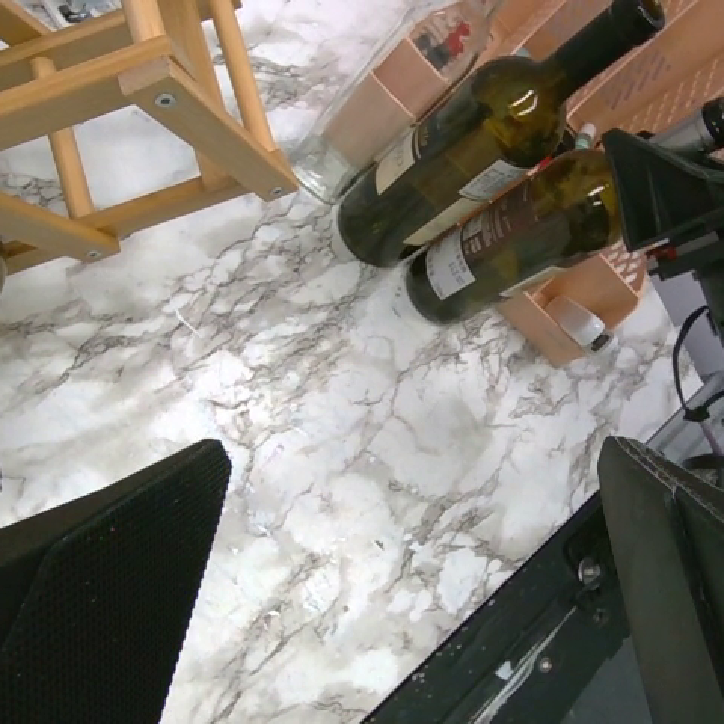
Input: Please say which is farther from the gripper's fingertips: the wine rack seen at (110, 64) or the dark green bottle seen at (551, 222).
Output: dark green bottle
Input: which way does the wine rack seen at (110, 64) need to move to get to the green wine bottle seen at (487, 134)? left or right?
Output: right
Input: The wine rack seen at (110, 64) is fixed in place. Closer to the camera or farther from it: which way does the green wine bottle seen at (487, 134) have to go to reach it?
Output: closer
